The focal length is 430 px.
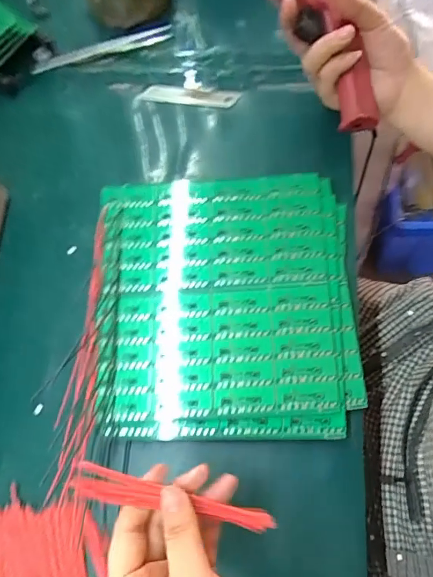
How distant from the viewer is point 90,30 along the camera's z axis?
1.683ft

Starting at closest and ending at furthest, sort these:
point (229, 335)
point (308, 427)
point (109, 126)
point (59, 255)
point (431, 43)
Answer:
point (308, 427) < point (229, 335) < point (59, 255) < point (109, 126) < point (431, 43)

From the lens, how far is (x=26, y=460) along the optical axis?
34.5 centimetres

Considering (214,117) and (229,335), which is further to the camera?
(214,117)

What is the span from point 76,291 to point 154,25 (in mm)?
296

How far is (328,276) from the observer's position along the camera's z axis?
0.353 m

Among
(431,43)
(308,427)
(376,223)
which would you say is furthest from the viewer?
(376,223)

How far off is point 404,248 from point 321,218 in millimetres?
712

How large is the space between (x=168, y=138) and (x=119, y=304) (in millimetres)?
186

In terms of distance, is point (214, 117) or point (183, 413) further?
point (214, 117)

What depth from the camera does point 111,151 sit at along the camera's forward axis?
0.461 metres

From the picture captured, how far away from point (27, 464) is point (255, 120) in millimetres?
380

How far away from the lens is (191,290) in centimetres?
36.3

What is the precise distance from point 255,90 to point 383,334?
0.282 m

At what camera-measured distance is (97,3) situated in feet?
1.632

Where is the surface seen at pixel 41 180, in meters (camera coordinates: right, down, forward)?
(-0.163, -0.097, 0.455)

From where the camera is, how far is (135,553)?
22.1 cm

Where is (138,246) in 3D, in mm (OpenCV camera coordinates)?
(-64, -32, 386)

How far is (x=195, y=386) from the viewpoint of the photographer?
12.96 inches

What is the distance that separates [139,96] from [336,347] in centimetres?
32.3

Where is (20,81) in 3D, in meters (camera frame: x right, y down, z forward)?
(-0.191, -0.200, 0.496)

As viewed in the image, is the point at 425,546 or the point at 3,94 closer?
the point at 425,546

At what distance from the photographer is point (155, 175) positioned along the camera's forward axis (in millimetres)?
447
